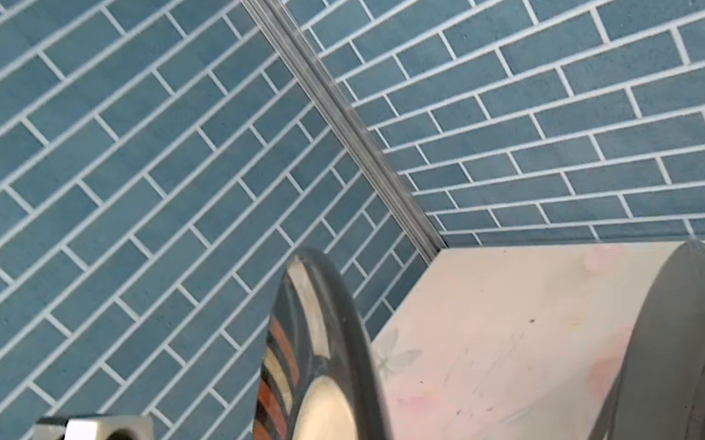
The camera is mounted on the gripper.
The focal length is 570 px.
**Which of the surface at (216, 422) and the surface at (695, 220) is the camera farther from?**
Of the surface at (216, 422) and the surface at (695, 220), the more distant from the viewpoint is the surface at (216, 422).

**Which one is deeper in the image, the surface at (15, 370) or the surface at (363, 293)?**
Between the surface at (363, 293) and the surface at (15, 370), the more distant from the lens is the surface at (363, 293).

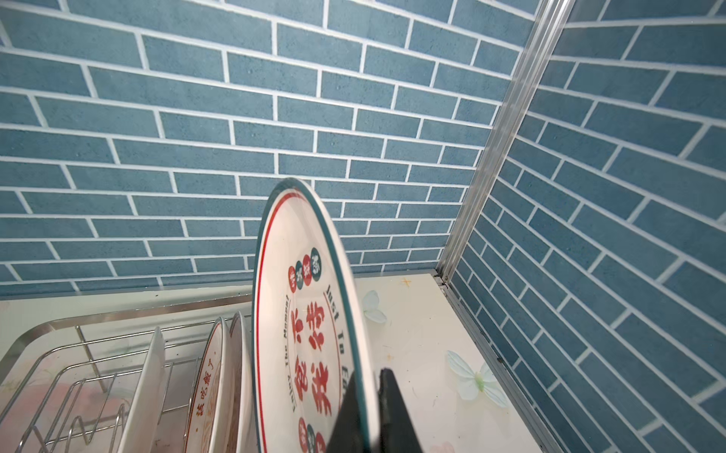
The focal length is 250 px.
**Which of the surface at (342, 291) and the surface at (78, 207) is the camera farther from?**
Of the surface at (342, 291) and the surface at (78, 207), the more distant from the viewpoint is the surface at (78, 207).

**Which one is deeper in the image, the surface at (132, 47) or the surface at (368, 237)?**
Between the surface at (368, 237) and the surface at (132, 47), the more distant from the lens is the surface at (368, 237).

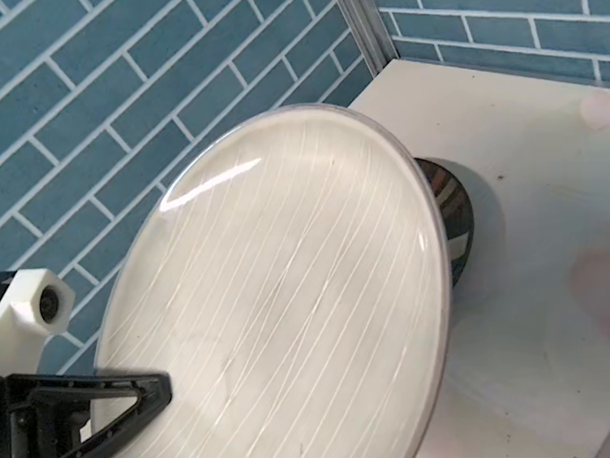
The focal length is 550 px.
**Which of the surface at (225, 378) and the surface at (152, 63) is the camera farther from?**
Of the surface at (225, 378) and the surface at (152, 63), the more distant from the viewpoint is the surface at (152, 63).

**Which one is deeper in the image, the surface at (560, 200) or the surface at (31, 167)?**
Between the surface at (31, 167) and the surface at (560, 200), the more distant from the lens is the surface at (31, 167).

